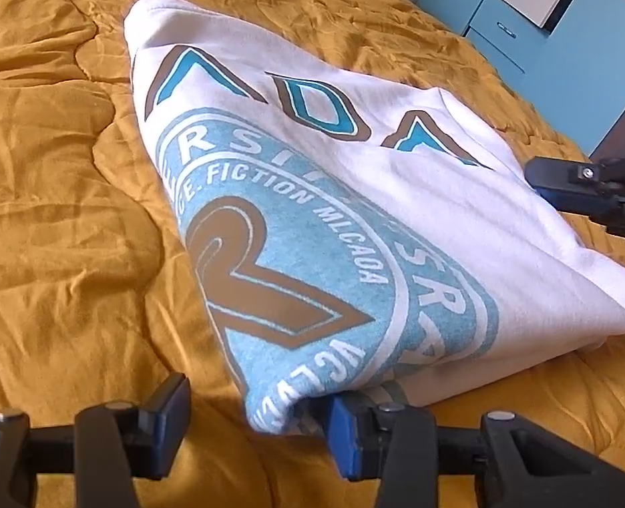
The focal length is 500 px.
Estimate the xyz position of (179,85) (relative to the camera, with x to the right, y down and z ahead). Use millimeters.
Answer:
(-65, -85, 233)

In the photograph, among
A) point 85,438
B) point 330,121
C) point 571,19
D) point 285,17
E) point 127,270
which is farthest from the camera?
point 571,19

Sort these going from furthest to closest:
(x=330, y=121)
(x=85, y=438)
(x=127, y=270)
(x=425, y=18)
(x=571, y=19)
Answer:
(x=571, y=19) → (x=425, y=18) → (x=330, y=121) → (x=127, y=270) → (x=85, y=438)

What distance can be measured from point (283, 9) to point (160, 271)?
427 mm

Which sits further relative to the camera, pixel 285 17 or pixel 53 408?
pixel 285 17

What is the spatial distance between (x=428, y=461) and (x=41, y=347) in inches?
5.40

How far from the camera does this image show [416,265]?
0.151 m

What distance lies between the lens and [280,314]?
0.135 m

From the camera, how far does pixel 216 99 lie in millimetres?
217

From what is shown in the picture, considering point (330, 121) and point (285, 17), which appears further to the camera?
point (285, 17)

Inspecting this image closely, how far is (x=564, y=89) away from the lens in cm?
155.9

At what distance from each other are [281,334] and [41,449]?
0.223 ft

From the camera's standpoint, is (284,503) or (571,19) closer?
(284,503)

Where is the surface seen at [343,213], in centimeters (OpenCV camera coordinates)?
(1.0, -1.3, 16.2)

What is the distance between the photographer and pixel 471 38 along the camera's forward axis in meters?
1.909

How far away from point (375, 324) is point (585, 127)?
1731 mm

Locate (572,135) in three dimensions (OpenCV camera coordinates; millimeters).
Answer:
(923, -416, 1556)

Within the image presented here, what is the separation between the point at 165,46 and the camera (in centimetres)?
27.8

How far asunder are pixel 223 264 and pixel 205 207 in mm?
27

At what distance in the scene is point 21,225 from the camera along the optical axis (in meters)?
0.192

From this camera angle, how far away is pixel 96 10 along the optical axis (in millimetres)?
363

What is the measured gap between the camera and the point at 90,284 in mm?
184

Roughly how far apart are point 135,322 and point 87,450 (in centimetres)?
11.3
